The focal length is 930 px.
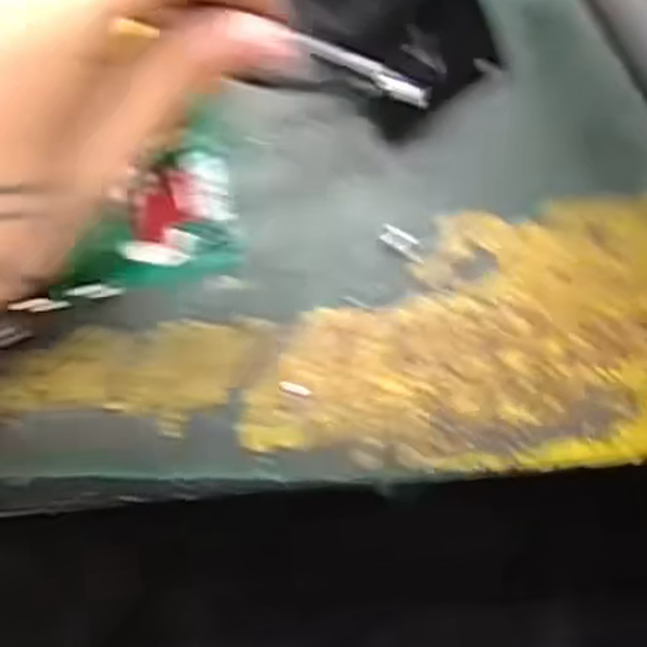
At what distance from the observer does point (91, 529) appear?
45.4cm

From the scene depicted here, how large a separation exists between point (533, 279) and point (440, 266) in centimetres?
3.3

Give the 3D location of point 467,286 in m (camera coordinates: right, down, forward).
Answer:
(0.049, -0.012, 0.318)

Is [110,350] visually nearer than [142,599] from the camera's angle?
Yes

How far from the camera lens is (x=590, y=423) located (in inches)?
12.59

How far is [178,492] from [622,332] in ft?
0.529

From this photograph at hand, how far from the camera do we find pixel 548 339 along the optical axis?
0.319m

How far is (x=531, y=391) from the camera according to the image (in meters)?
0.319

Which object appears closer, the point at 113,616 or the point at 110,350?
the point at 110,350

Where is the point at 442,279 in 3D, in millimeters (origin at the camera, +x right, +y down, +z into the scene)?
(41, -15, 317)

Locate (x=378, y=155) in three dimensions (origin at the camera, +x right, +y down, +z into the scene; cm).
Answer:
(1.9, -5.5, 31.3)

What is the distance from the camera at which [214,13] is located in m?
0.222

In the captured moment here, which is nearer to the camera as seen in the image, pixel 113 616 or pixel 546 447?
pixel 546 447

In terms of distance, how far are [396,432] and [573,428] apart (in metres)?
0.063

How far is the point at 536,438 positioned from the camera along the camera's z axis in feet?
1.040

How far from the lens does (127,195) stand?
0.296 metres

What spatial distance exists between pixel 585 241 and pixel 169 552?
25.3 centimetres

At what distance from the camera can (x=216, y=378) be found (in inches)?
12.04

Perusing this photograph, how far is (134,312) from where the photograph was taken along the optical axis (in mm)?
300

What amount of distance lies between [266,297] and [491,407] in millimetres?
85

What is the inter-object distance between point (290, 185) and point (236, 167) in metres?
0.019
